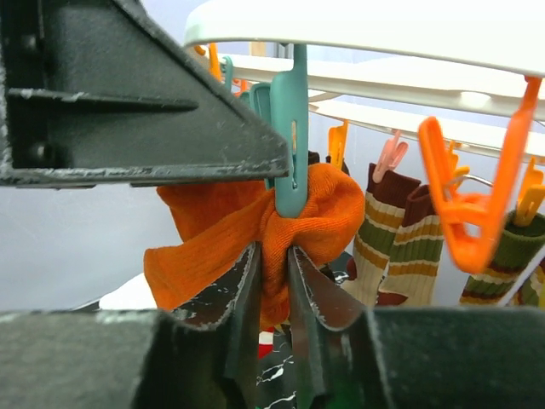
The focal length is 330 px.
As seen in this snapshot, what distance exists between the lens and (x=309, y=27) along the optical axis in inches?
4.19

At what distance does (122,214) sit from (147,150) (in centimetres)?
65.2

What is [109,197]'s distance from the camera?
664 mm

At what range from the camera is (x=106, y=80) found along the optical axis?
0.102 metres

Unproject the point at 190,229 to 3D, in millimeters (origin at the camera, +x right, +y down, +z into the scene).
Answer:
(-43, 11, 169)

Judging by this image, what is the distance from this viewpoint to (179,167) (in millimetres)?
107

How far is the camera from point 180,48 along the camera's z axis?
102 millimetres

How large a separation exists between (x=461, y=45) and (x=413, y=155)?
1.822 feet

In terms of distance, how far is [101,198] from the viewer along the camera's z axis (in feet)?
2.156

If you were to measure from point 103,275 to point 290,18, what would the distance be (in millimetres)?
748

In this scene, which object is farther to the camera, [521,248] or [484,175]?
[484,175]

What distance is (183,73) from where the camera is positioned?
0.105m

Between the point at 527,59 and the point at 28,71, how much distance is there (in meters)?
0.134

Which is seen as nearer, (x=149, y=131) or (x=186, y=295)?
(x=149, y=131)

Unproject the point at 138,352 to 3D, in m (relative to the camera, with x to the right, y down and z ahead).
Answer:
(-0.013, 0.014, 0.032)

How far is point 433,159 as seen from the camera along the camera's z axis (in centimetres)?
11.3

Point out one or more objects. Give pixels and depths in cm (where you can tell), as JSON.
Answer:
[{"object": "teal clip", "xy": [292, 145]}, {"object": "orange sock", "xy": [214, 230], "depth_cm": 14.8}]

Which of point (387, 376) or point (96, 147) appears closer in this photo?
point (387, 376)
